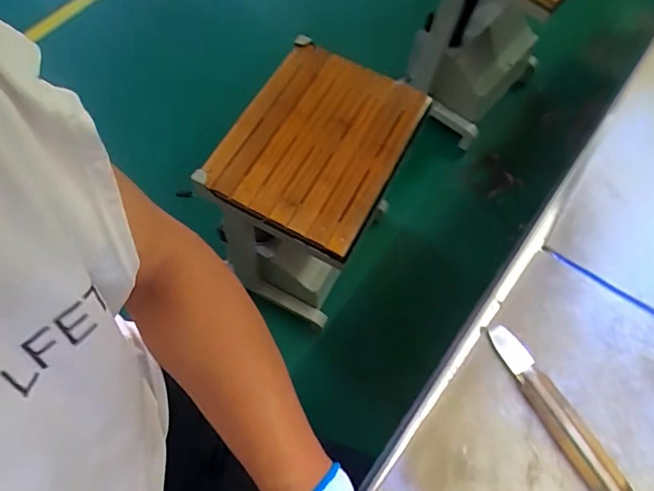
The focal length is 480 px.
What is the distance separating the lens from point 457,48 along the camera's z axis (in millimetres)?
1337

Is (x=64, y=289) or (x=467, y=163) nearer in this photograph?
(x=64, y=289)

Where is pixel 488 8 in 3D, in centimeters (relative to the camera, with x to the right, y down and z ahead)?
(44.5, -65.3, 133.9)

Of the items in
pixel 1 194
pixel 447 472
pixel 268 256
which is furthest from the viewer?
pixel 268 256

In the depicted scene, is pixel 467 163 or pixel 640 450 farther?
pixel 467 163

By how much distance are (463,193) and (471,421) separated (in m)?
1.171

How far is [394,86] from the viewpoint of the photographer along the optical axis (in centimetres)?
89.7

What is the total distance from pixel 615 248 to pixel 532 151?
94.3 cm

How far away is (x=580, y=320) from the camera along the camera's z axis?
0.459 metres

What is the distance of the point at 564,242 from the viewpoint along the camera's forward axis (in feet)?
1.625

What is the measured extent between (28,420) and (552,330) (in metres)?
0.423

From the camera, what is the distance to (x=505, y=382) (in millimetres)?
432

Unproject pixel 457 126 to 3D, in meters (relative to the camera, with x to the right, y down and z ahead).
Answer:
(0.363, -0.331, 1.352)

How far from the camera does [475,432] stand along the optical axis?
0.413m

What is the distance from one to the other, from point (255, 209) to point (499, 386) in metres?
0.470

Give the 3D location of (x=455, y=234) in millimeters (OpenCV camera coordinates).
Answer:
(393, -34, 1492)

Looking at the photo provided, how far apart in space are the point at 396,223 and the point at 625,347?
101.6 cm

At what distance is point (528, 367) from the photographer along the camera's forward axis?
1.395 feet

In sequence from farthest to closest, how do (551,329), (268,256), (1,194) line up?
(268,256) > (551,329) > (1,194)

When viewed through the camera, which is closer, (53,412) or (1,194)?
(1,194)

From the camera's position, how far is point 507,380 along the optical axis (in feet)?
1.417

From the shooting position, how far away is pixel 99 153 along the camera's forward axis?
0.826 feet

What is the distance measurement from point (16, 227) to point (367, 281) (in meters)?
1.191
